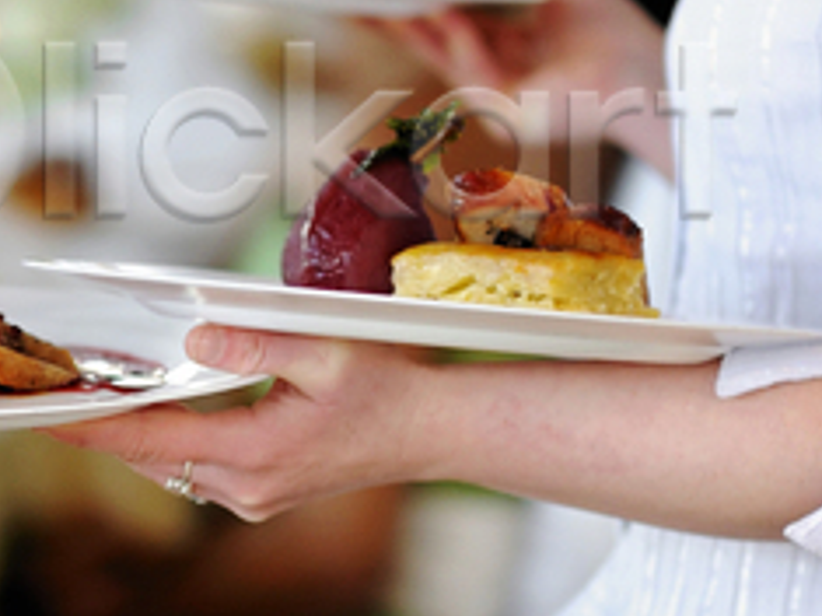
(1) I want to know how far the red roasted vegetable at column 369, row 211 is from the camera. I need it in mm. Roughly is fine.
Solution: 1033
(2) Estimate, in the real 3D scene, the distance from the white plate at column 414, row 316 to the red roasted vegetable at column 369, row 211. I need it in mm. Roughly is fine.
Solution: 115
(3) Guess the length of the white plate at column 414, row 316. I need it in mm. Roughly is fine.
Solution: 265
(4) Let me know the length of the red roasted vegetable at column 369, row 211. I need it in mm. Roughly is fine.
Solution: 85
